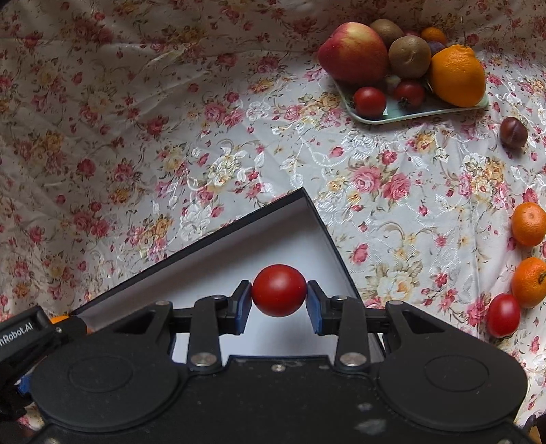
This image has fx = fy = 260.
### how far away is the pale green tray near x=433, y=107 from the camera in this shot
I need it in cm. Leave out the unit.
22

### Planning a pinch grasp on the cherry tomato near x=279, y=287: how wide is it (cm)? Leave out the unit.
3

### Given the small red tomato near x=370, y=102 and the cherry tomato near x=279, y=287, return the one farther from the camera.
small red tomato

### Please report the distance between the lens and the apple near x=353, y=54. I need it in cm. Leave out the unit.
20

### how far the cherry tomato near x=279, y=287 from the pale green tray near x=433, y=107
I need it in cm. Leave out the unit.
25

